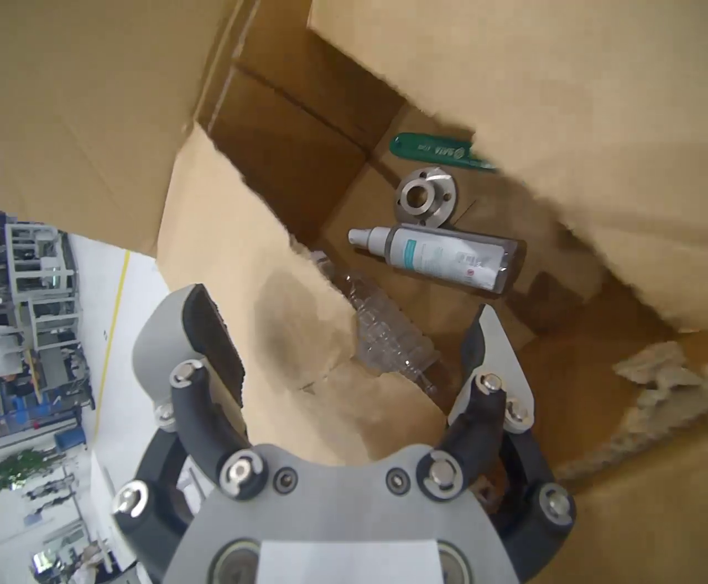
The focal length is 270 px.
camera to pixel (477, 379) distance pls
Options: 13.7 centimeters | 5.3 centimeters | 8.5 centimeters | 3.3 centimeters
8.5 centimeters

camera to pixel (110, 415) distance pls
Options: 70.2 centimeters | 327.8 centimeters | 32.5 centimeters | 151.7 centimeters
327.8 centimeters

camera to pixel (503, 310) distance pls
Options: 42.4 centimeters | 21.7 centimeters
21.7 centimeters

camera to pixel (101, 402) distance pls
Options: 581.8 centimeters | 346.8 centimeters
346.8 centimeters

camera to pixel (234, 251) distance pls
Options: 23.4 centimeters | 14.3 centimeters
14.3 centimeters

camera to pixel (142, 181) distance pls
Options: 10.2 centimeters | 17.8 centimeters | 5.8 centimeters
17.8 centimeters

